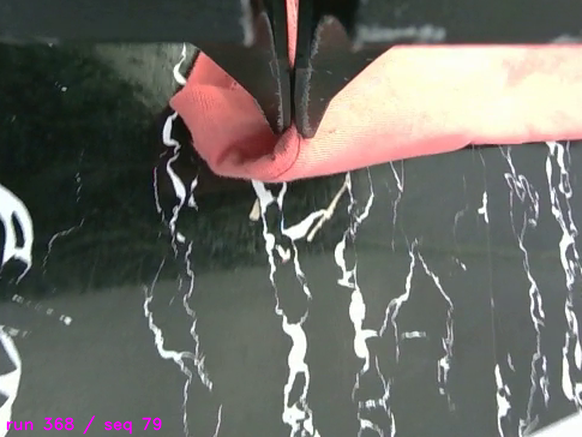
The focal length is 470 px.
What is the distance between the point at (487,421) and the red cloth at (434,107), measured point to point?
Estimated: 16.9 cm.
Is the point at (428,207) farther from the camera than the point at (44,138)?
Yes.
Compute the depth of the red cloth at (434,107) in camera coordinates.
Looks like 23.2 cm.
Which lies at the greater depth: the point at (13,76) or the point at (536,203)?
The point at (536,203) lies farther out.
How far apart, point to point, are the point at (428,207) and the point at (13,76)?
About 18.7 cm.
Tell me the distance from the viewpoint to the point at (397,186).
The point at (397,186) sits about 22.7 cm away.
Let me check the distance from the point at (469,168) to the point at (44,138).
20.5 cm
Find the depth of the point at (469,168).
25.4 cm, roughly.
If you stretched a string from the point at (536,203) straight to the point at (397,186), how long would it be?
Best guess: 11.4 cm.
